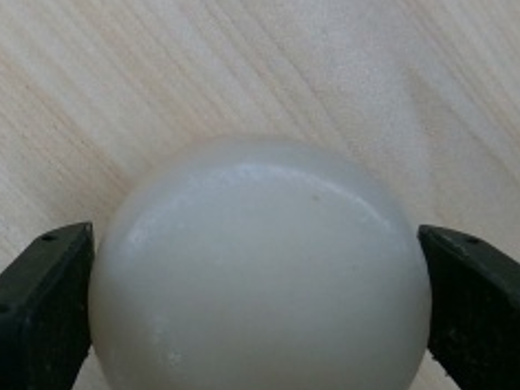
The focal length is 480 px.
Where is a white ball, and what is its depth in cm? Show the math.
Location: (261, 294)
Endpoints: (91, 305), (428, 305)
Apparent span = 428 - 91 = 337 px
Physical span ≈ 5.7 cm
Depth = focal length * physical span / apparent span = 480 * 5.7 / 337 = 8.1 cm
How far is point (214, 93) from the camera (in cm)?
11.7
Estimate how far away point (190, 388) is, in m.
0.08
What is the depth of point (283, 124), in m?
0.12
